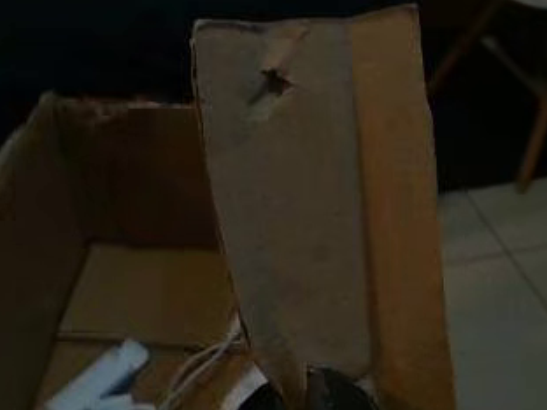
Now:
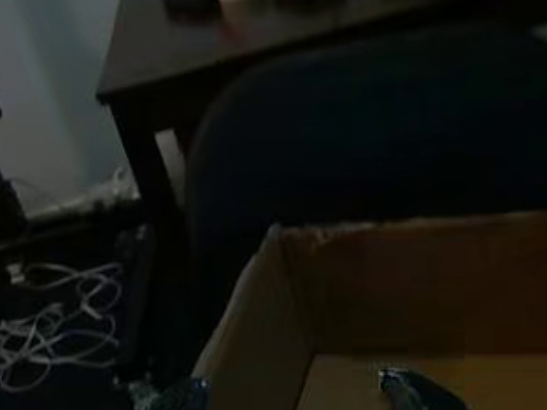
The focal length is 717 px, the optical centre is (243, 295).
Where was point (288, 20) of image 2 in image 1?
out of view
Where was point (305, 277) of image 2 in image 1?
[85, 156]
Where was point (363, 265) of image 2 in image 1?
[151, 149]
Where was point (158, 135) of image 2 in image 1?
out of view
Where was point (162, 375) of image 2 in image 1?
out of view
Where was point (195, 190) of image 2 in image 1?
out of view
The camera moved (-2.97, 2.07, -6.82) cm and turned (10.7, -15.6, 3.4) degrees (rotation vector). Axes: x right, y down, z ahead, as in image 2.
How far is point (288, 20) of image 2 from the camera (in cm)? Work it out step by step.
Match in image 1: out of view, so can't triangulate
Estimated depth ≈ 96.1 cm
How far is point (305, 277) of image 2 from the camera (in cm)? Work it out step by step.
Match in image 1: (85, 156)
Lens distortion: small
With the camera's turn undone = (85, 156) rotated by (-10.7, 15.6, -3.4) degrees = (280, 297)
Parallax in x = 280 − 305 = -25 px
Pixels from centre = 280 − 243 = 37 px
Depth = (focal length × move right − pixels from centre × move ahead) / parallax = (717 × (-2.97) − 37 × (-6.82)) / (-25) = (-2129.49 − (-252.34)) / (-25) = -1877.15 / (-25) = 75.1 cm
